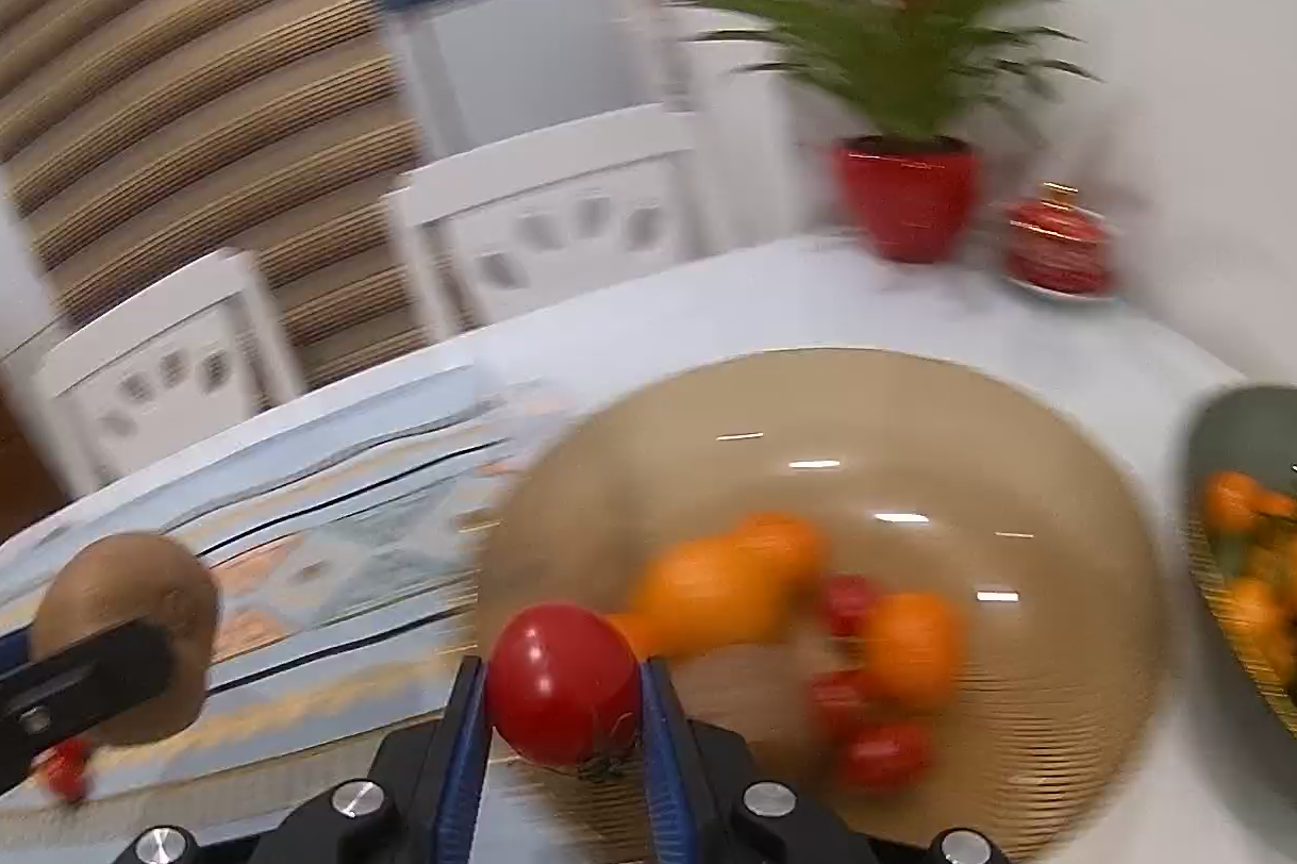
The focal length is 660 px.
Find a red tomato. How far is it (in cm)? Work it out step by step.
Position in the image: (565, 680)
Endpoints: (563, 602), (563, 771)
Apparent span = 771 − 602 = 169 px
Actual span ≈ 3.0 cm
Distance from the camera = focal length × actual span ÷ apparent span = 660 × 3.0 ÷ 169 = 11.7 cm
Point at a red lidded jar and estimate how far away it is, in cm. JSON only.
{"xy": [1060, 249], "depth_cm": 38.2}
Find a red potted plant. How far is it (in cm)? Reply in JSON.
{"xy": [905, 185], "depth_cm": 46.9}
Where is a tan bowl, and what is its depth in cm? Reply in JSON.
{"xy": [932, 419], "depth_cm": 27.8}
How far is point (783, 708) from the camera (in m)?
0.198
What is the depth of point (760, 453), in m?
0.318
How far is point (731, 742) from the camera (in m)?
0.095
